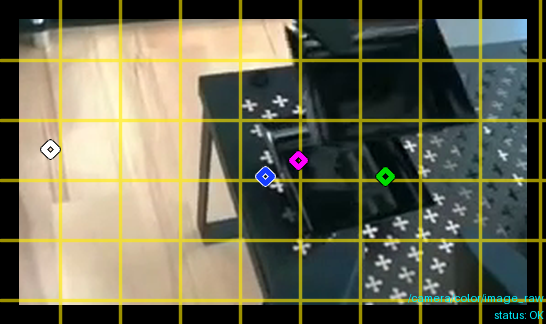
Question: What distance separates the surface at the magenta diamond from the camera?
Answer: 26.8 centimeters.

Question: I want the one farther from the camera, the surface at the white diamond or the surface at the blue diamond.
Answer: The surface at the white diamond.

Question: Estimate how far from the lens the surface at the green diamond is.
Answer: 26.4 centimeters.

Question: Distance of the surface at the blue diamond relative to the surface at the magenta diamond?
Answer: 1.6 centimeters.

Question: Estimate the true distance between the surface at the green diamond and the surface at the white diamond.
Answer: 27.7 centimeters.

